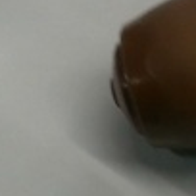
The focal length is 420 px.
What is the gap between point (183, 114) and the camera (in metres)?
0.107

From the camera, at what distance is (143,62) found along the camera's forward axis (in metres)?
0.110

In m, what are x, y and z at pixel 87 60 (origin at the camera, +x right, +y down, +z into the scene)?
(-0.004, -0.013, 0.153)

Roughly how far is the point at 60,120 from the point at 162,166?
3.7 cm

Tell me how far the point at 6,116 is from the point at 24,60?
0.023 meters

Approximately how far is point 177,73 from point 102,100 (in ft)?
0.147

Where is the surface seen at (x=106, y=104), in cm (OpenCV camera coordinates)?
(0.3, 0.3, 14.4)

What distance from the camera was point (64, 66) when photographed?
0.152 m

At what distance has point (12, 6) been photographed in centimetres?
16.5

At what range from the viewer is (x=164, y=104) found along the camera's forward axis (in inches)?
4.24

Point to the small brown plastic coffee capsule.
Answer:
[181, 73]

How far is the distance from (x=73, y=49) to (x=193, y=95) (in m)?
0.063

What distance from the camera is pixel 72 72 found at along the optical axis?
0.494 feet

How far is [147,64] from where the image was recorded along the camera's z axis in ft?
0.358

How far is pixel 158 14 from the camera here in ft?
0.374
